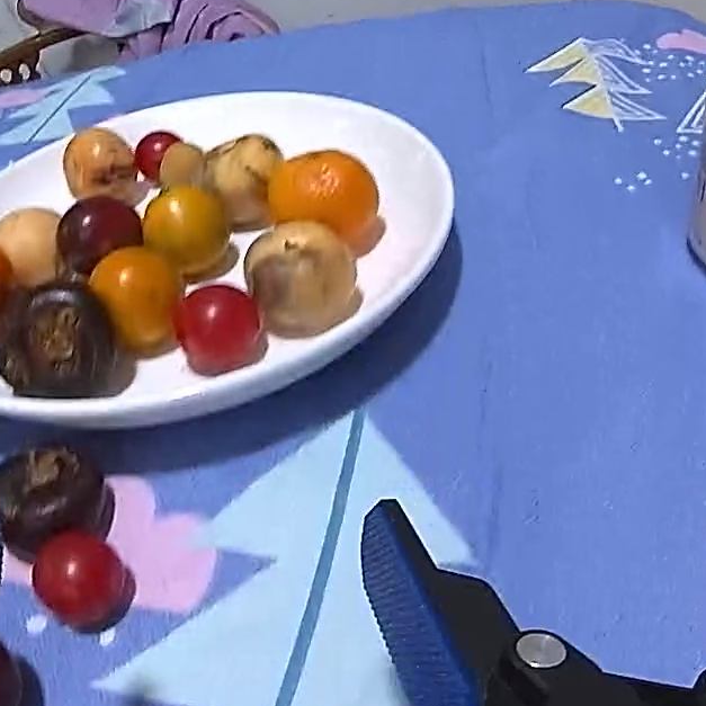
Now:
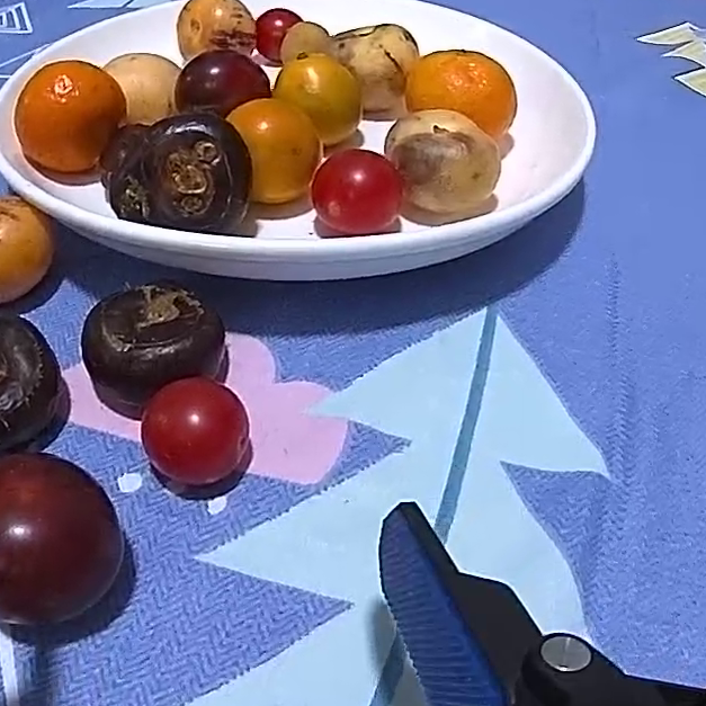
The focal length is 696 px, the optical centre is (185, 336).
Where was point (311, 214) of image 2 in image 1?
[179, 351]
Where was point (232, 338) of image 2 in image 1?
[116, 481]
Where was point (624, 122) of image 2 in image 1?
[513, 170]
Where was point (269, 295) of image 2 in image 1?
[146, 438]
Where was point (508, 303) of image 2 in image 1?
[376, 401]
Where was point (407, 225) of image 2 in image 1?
[273, 343]
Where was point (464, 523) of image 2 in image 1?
[326, 629]
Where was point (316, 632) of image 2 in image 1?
out of view
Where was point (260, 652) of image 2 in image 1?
out of view
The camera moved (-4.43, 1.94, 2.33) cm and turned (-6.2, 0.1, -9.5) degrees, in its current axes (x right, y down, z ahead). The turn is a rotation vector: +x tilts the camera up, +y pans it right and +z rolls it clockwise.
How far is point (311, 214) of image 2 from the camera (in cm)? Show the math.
In image 1: (179, 351)
Lens distortion: small
With the camera's turn undone = (179, 351) rotated by (6.2, -0.1, 9.5) degrees = (182, 275)
Disparity in x = 182 - 311 = -129 px
Pixels from centre = 182 - 185 = -3 px
Depth = (focal length * move right - pixels from centre * move ahead) / disparity = (696 * (-4.43) - (-3) * 2.33) / (-129) = (-3083.28 - (-6.99)) / (-129) = -3076.29 / (-129) = 23.8 cm
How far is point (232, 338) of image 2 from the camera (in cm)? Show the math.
In image 1: (116, 481)
Lens distortion: small
With the camera's turn undone = (116, 481) rotated by (6.2, -0.1, 9.5) degrees = (99, 391)
Disparity in x = 99 - 232 = -133 px
Pixels from centre = 99 - 185 = -86 px
Depth = (focal length * move right - pixels from centre * move ahead) / disparity = (696 * (-4.43) - (-86) * 2.33) / (-133) = (-3083.28 - (-200.38)) / (-133) = -2882.9 / (-133) = 21.7 cm
